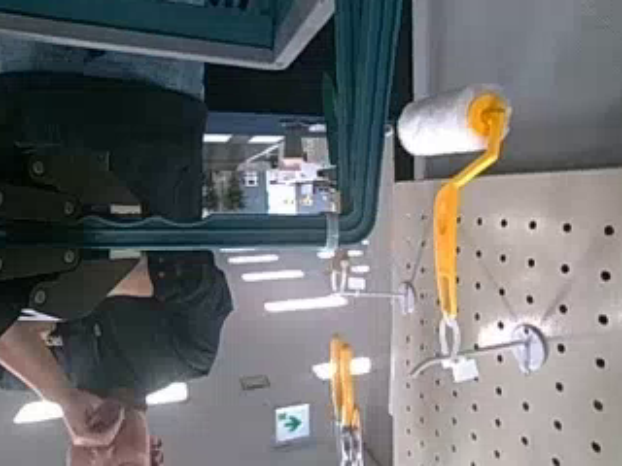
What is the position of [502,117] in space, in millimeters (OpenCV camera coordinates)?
(112, -68, 246)

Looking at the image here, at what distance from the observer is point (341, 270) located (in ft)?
1.513

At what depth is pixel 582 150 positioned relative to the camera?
31.5 cm

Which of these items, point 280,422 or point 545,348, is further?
point 280,422

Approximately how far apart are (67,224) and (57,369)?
90.4 cm

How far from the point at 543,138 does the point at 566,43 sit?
0.240 feet

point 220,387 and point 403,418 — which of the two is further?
point 220,387

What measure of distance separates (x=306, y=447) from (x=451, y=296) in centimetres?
350.1

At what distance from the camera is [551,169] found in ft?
1.123

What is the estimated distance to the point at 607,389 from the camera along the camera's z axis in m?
0.267

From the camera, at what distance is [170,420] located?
331.5 cm

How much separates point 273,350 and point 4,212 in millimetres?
3706

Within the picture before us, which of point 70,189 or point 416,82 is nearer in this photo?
point 70,189

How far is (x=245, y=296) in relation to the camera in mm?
3802

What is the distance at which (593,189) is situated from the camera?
27.2 centimetres

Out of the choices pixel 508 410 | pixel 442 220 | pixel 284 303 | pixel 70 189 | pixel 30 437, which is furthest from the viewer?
pixel 284 303

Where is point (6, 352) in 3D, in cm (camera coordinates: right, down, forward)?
(-59.5, 23.4, 81.6)

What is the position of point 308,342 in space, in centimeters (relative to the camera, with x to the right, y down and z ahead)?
(-2.7, 97.3, 371.9)

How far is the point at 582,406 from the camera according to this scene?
11.17 inches

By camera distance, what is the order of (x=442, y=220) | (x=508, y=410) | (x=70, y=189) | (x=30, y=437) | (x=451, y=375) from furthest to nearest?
(x=30, y=437) > (x=451, y=375) > (x=508, y=410) > (x=442, y=220) > (x=70, y=189)

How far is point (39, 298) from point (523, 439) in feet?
1.192

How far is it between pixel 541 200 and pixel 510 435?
197 mm

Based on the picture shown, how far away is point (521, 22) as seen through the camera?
367mm
